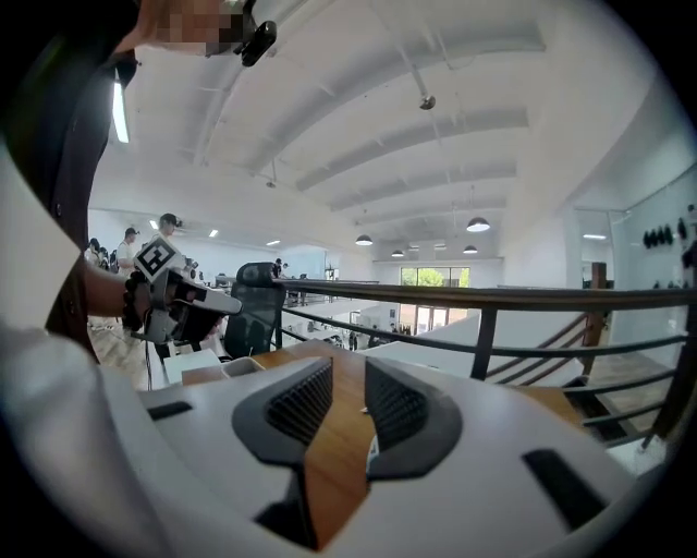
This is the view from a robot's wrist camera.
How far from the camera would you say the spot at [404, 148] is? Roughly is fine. 2.8m.
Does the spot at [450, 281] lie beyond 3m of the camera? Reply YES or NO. YES.
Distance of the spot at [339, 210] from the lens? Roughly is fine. 5.8m.
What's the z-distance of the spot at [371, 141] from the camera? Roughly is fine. 2.8m.
